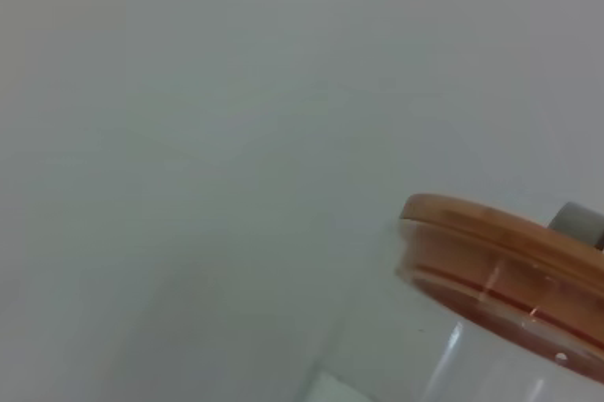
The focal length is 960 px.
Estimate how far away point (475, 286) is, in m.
0.369
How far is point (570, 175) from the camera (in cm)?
55.9
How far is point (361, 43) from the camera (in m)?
0.526
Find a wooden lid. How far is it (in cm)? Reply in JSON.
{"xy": [548, 292], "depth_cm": 35.6}
